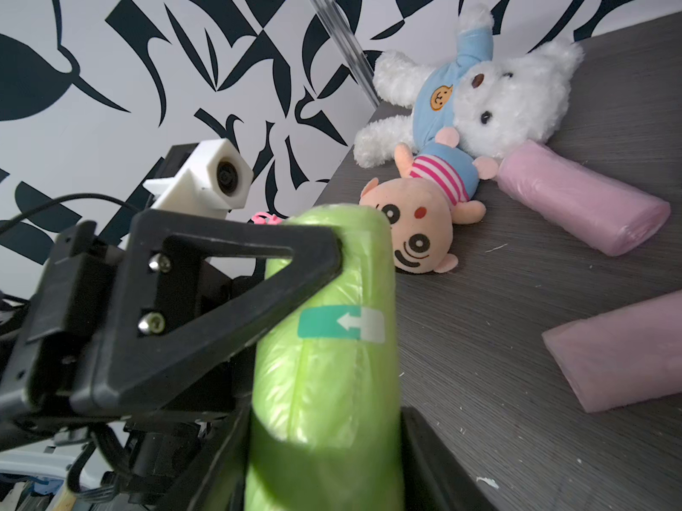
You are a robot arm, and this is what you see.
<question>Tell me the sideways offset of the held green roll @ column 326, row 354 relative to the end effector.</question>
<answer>Left: 0.2 cm.</answer>
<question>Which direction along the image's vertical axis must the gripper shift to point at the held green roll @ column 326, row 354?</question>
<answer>Up.</answer>
